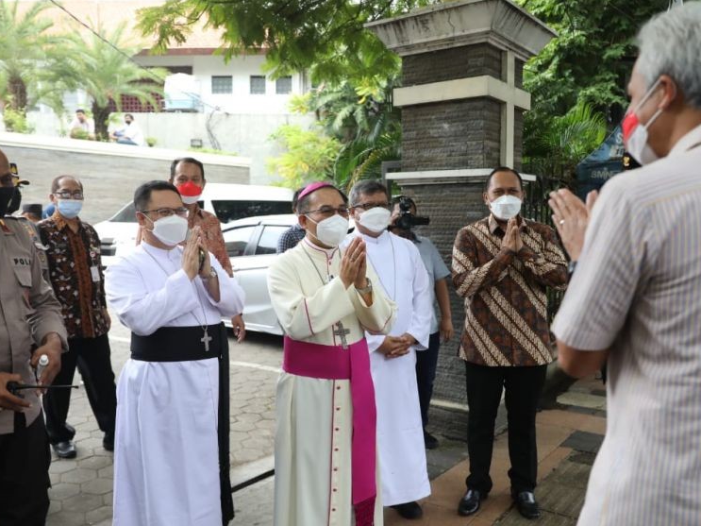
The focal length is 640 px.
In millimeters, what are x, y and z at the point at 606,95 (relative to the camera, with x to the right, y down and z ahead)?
(4885, -3187, 12158)

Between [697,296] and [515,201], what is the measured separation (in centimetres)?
247

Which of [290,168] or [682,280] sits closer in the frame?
[682,280]

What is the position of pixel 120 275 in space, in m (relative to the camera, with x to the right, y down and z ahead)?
(-1.08, 0.06, 3.04)

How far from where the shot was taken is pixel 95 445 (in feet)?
16.5

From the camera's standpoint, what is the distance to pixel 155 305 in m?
2.90

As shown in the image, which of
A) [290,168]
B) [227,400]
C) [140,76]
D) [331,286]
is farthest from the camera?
[140,76]

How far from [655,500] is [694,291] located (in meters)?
0.44

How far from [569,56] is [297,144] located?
942 centimetres

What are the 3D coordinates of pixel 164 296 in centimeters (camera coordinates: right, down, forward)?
(-83, 15, 290)

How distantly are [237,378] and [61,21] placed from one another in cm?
2230

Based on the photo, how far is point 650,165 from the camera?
4.33 feet

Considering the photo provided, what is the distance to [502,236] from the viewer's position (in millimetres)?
3792

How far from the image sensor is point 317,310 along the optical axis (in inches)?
107

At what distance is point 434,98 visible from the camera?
203 inches

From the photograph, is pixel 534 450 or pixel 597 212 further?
pixel 534 450

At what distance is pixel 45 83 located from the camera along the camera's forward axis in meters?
22.8

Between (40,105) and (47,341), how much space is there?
2693 cm

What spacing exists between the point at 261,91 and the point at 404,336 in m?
26.4

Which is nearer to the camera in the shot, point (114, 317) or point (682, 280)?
point (682, 280)

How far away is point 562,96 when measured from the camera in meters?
12.7

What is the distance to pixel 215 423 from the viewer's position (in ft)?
10.1

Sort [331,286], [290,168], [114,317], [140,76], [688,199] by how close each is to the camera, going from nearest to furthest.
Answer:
[688,199]
[331,286]
[114,317]
[290,168]
[140,76]
